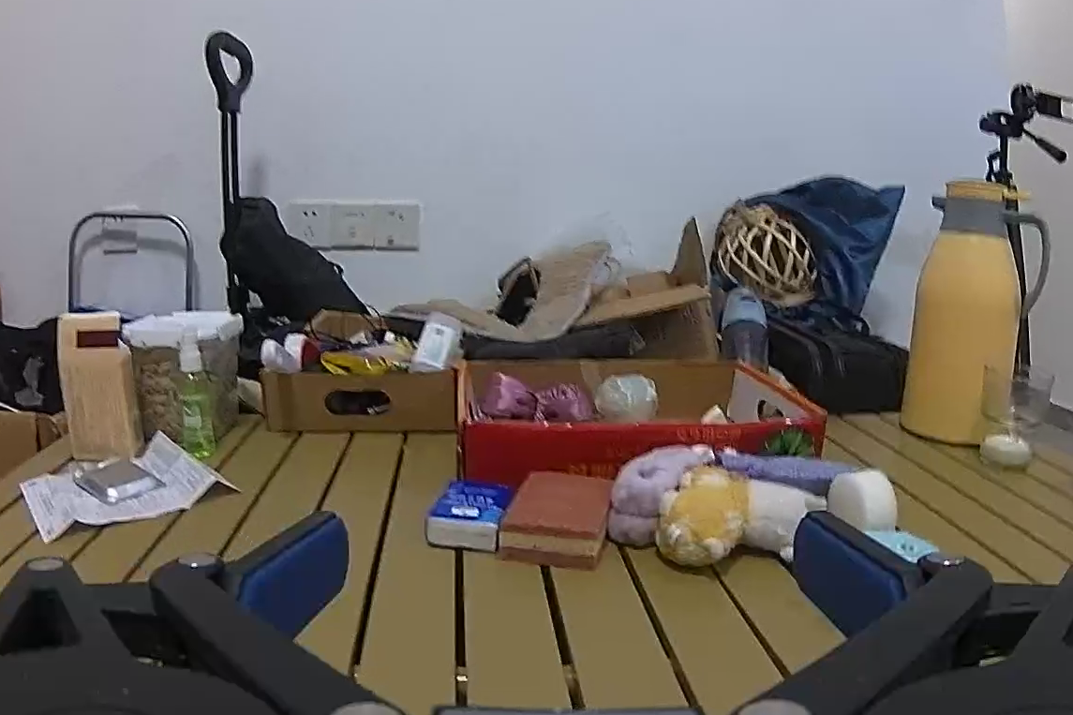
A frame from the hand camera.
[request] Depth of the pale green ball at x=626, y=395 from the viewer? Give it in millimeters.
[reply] 735 millimeters.
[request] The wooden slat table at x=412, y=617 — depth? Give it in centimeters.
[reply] 39.5 centimeters.
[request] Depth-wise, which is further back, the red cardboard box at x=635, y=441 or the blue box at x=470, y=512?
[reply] The red cardboard box.
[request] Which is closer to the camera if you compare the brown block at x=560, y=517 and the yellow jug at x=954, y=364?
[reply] The brown block.
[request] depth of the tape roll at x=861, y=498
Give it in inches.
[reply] 18.3 inches.
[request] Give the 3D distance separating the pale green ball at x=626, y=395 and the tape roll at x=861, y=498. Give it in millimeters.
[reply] 314 millimeters.
